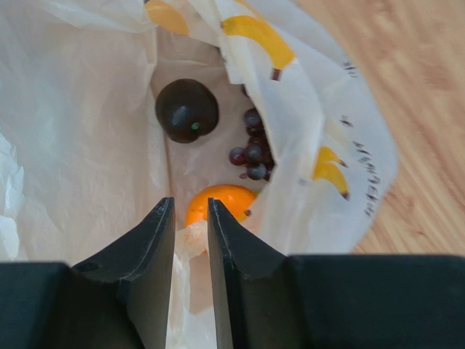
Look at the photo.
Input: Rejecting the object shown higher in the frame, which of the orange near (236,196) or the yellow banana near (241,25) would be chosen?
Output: The orange
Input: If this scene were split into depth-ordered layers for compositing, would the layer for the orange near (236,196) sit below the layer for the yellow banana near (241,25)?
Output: Yes
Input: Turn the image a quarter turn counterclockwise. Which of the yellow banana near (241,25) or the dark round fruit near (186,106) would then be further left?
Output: The yellow banana
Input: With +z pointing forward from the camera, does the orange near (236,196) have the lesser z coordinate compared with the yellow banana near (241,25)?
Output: No
